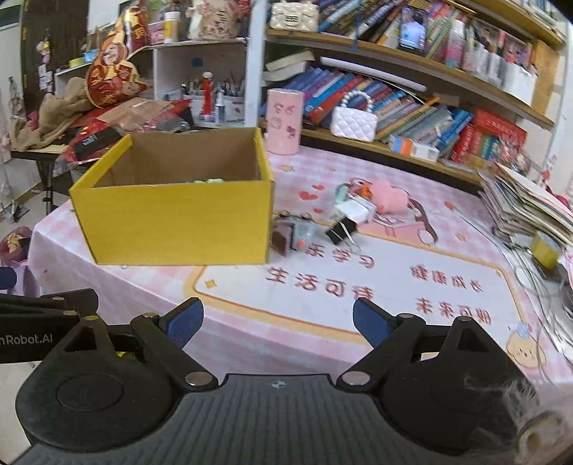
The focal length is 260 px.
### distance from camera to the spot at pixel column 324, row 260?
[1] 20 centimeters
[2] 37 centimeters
2

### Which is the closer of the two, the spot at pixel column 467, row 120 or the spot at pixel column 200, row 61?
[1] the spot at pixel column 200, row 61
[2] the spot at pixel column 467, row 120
2

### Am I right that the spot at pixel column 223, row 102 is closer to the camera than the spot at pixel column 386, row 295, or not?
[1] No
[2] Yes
1

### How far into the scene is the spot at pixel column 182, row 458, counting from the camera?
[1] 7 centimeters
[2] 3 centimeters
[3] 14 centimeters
2

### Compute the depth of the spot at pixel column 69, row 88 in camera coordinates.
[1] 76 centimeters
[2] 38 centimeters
1

